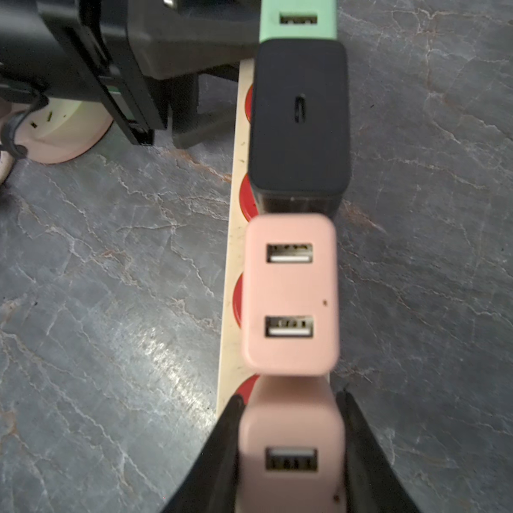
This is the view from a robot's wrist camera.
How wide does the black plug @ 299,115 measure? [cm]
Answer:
2.7 cm.
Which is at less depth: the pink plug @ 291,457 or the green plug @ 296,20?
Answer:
The pink plug.
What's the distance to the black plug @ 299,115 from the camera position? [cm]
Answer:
7.9 cm.
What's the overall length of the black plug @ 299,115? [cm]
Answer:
4.8 cm.
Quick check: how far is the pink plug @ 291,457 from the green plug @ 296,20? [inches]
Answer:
4.7 in.
